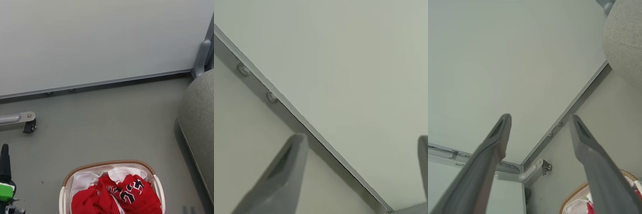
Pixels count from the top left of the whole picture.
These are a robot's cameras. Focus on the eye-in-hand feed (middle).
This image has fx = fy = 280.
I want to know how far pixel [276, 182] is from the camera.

8.4 cm

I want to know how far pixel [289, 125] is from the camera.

81.3 cm

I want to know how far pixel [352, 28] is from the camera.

56.8 cm

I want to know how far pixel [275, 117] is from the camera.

78.1 cm

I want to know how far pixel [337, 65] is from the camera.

62.7 cm

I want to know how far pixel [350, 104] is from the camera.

68.2 cm

